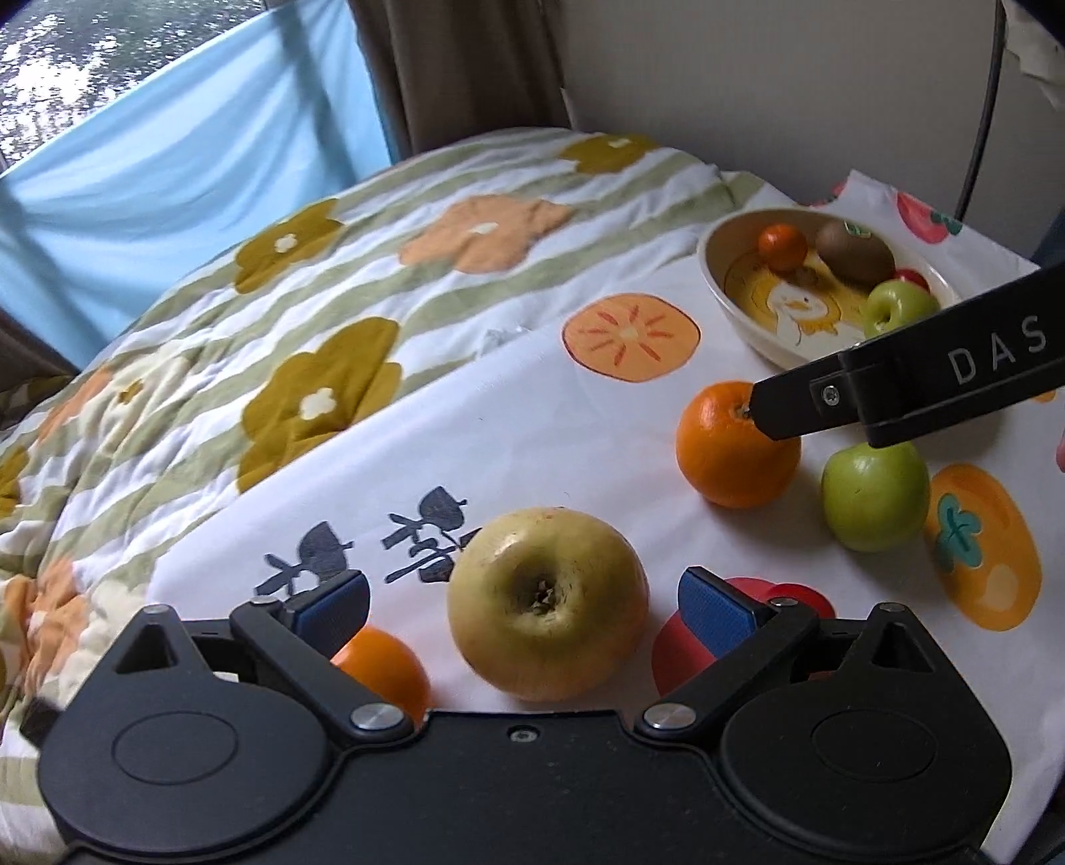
**To avoid crossing, the arm entering from the image's left edge should take which object, the yellow apple or the small orange located at (726,458)?**
The yellow apple.

**Which horizontal direction in the camera image points from the small orange located at (726,458) toward the yellow apple: left or right?**
Left.

